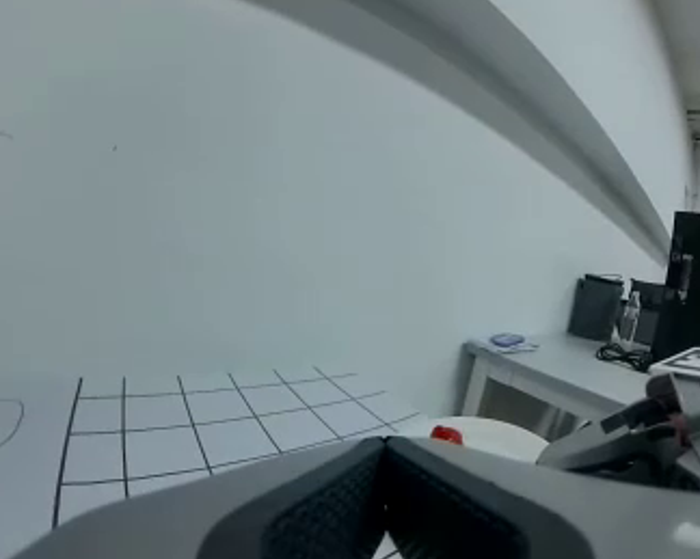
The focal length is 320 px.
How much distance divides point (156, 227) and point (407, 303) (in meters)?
0.455

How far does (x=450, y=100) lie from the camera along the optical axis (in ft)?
2.023

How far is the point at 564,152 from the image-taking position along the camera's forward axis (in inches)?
34.86

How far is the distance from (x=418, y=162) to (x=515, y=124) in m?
0.370

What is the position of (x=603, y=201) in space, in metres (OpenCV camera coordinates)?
(1.027, -0.329, 1.079)

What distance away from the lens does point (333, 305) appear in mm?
556

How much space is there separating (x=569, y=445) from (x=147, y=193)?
1.727 ft

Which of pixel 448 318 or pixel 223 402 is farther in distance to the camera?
pixel 448 318

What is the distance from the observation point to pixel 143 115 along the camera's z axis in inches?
14.45

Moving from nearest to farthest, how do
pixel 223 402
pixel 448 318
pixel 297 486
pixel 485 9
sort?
pixel 297 486, pixel 223 402, pixel 485 9, pixel 448 318

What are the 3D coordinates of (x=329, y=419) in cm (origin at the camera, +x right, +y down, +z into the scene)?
(-2.6, 15.9, 35.4)

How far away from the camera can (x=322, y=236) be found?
527 millimetres

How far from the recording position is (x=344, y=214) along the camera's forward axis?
54.1 cm

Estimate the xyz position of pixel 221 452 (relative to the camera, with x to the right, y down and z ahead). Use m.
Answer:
(-0.117, 0.152, 0.265)

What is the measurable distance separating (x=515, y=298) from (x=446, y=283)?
29.6cm

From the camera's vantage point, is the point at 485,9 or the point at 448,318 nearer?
the point at 485,9

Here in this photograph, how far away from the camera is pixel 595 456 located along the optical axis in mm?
181

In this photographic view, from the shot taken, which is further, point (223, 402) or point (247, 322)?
point (247, 322)

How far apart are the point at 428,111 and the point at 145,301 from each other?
0.590 meters

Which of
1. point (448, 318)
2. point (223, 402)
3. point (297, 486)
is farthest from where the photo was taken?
point (448, 318)

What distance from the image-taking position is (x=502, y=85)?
687 mm

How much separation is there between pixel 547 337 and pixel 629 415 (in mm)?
895

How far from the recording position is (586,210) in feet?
3.278
